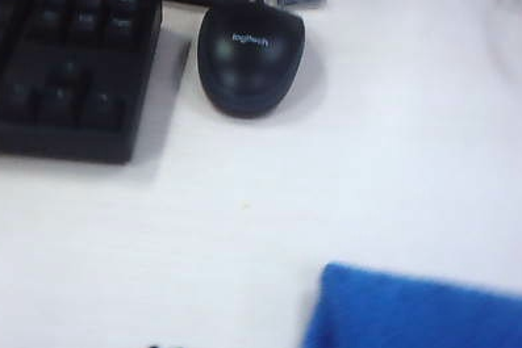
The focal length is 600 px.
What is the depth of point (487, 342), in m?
0.214
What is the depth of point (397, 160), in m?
0.314
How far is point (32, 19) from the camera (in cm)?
31.9
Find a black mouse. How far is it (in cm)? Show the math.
Location: (251, 58)
Edges: (196, 56), (301, 56)
Apparent size = 301 - 196 = 105 px
Physical size: about 6.0 cm
Distance = focal length * physical size / apparent size = 600 * 6.0 / 105 = 34.3 cm
